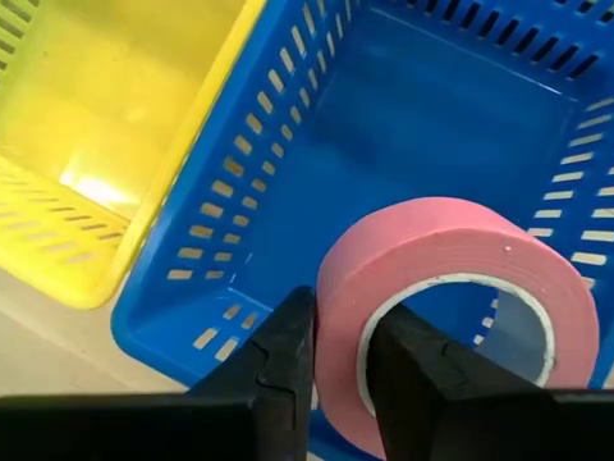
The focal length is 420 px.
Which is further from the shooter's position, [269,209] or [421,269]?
[269,209]

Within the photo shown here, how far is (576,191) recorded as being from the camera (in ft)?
0.434

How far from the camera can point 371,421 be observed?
8.8 cm

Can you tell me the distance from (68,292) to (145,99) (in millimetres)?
91

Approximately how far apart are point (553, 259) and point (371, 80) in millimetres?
103

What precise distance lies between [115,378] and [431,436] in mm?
139

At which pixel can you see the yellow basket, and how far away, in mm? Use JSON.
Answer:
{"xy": [102, 128], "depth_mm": 163}

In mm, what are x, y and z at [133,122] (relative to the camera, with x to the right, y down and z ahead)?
(-69, -43, 163)

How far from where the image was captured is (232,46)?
10.4 centimetres

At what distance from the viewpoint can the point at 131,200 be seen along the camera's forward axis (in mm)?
161

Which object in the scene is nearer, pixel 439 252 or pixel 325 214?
pixel 439 252

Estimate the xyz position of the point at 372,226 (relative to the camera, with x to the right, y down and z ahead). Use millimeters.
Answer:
(15, -1, 92)

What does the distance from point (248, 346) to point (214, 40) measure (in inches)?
5.29

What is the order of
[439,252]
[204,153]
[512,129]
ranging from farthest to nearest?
[512,129] → [204,153] → [439,252]

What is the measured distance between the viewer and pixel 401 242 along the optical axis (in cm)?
7.7

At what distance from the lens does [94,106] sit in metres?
0.164

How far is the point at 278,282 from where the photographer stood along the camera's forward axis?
157 millimetres

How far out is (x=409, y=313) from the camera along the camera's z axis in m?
0.086

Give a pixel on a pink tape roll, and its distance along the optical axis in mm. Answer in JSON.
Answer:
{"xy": [461, 314], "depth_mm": 150}

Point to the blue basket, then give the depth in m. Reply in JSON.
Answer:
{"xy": [422, 115], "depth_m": 0.156}
